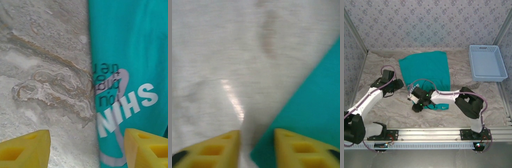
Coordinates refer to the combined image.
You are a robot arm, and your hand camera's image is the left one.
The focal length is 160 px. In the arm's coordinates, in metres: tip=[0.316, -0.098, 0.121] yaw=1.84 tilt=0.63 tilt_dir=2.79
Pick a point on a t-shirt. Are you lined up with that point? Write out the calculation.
T-shirt: at (154, 43)
Where the gripper would land, going straight down: (53, 112)
Offset right in the image: about 0.156 m
Offset up in the image: about 0.099 m
Image right, in the arm's axes = (cos(yaw), sin(yaw)) = (cos(1.84), sin(1.84)) = (-0.266, 0.964)
Image up, in the arm's axes = (-sin(yaw), cos(yaw)) = (-0.964, -0.266)
Move = offset right * image right + offset up * image up = 0.156 * (-0.266, 0.964) + 0.099 * (-0.964, -0.266) = (-0.137, 0.124) m
Goal = tip + move = (0.316, -0.098) + (-0.137, 0.124) = (0.179, 0.026) m
Distance to move = sqrt((-0.137)^2 + 0.124^2) = 0.185 m
Lined up (within 0.02 m)? 0.185 >= 0.02, so no
